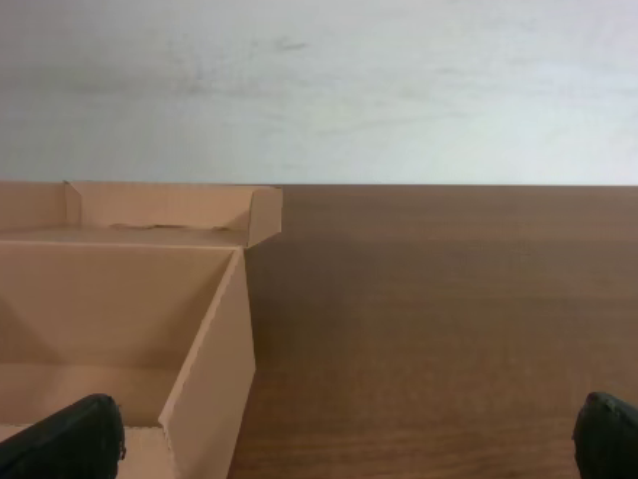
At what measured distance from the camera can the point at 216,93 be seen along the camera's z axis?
23.32 inches

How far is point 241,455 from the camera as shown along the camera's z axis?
0.28 m

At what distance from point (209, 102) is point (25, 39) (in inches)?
8.49

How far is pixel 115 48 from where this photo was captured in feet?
1.88

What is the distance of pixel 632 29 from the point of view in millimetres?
532

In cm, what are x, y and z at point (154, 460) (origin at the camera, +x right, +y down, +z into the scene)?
(-6.2, 8.4, 18.1)

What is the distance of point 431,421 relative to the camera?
294 millimetres

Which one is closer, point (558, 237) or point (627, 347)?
point (627, 347)

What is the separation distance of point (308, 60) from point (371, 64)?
7.7cm

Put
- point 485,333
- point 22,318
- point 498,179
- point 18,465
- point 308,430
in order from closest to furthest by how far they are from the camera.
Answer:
point 18,465, point 308,430, point 22,318, point 485,333, point 498,179

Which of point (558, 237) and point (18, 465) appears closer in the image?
point (18, 465)

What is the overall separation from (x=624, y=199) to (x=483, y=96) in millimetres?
227

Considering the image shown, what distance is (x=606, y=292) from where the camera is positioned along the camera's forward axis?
40.8cm

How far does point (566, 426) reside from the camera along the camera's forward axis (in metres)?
0.29

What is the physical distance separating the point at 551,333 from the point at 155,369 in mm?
305

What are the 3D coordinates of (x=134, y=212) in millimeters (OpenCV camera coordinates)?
(-167, -24, 441)

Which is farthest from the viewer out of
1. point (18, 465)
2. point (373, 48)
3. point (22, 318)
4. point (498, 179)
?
point (498, 179)

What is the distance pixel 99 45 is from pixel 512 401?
57.7cm

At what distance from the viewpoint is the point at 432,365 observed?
338 millimetres

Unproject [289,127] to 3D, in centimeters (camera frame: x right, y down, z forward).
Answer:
(-3.7, -14.3, 60.9)

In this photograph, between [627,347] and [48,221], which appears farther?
[48,221]

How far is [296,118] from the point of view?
602 mm

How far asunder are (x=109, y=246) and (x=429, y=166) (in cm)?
43.9
